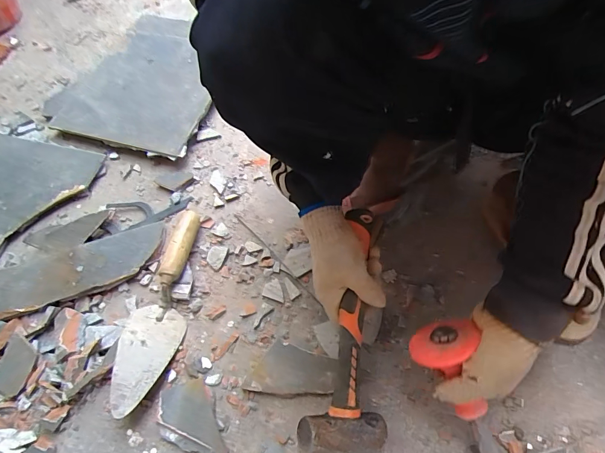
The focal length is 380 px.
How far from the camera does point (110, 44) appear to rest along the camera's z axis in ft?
2.835

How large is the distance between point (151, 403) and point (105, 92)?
0.596 metres

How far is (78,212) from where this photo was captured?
65.9 cm

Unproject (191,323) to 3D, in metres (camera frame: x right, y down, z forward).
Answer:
(-0.161, 0.141, 0.563)

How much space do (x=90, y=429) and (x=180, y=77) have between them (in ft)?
2.047

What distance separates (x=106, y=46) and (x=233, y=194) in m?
0.515

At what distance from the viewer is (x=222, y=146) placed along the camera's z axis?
2.340ft

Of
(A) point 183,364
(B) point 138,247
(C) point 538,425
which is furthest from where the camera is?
(B) point 138,247

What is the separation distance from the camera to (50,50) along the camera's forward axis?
2.950 ft

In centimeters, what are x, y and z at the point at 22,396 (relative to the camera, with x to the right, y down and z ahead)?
(-37.8, 23.0, 52.9)

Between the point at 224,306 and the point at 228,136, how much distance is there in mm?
329

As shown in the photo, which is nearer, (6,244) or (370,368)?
(370,368)

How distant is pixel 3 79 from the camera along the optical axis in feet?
2.695

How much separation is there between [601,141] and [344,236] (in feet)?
0.819

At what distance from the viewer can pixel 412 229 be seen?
1.941 feet

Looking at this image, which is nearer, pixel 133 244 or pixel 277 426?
pixel 277 426

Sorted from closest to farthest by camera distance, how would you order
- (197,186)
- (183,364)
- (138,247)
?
(183,364) → (138,247) → (197,186)

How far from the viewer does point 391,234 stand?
22.89 inches

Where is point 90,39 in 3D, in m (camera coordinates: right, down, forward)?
(-0.485, -0.428, 0.891)

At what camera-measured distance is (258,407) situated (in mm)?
498

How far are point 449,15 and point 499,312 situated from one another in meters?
0.269

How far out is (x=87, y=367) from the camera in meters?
0.526

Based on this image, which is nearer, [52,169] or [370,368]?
[370,368]
